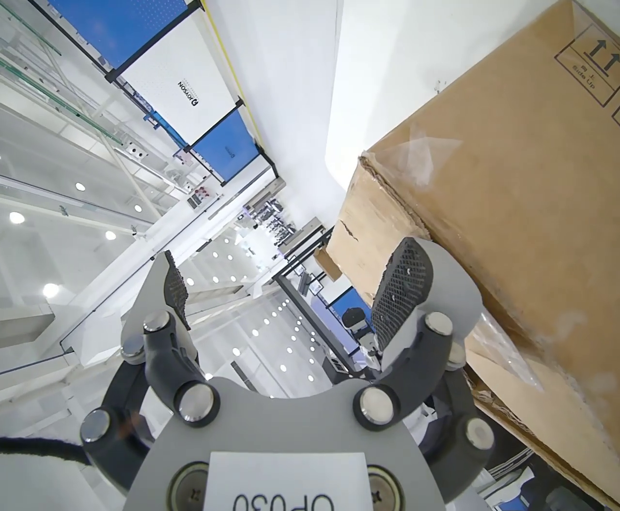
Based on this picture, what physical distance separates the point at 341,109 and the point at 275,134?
3106mm

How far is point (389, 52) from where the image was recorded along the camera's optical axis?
0.209 meters

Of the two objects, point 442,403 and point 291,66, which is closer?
point 442,403

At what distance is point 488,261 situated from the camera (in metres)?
0.082

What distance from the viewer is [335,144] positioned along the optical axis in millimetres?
450

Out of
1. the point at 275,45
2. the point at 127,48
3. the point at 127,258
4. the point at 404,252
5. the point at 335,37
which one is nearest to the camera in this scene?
the point at 404,252

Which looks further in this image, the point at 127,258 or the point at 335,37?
the point at 127,258

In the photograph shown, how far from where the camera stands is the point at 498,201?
0.266 ft

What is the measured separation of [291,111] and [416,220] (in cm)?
245.6

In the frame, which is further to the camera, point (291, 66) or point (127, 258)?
point (127, 258)

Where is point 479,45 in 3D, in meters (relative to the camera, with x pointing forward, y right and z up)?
(0.139, 0.125, 0.135)

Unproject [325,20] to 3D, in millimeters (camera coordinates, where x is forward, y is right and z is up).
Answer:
(1078, 143, 1106)

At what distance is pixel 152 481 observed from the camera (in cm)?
4.4

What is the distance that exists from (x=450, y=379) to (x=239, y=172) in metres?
4.753

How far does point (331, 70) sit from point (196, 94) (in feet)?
7.526

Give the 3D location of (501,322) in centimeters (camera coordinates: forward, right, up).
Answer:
(8.6, 8.3, -3.2)

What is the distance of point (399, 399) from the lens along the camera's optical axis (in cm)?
5.8

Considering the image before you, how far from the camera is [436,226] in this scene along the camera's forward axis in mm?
86

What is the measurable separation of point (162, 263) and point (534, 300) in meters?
0.156

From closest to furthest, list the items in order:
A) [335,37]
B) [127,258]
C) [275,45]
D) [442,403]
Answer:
[442,403] → [335,37] → [275,45] → [127,258]

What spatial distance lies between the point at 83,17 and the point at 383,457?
9.907 ft

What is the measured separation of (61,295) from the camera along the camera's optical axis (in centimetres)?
281.8

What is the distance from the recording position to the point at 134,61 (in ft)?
7.114
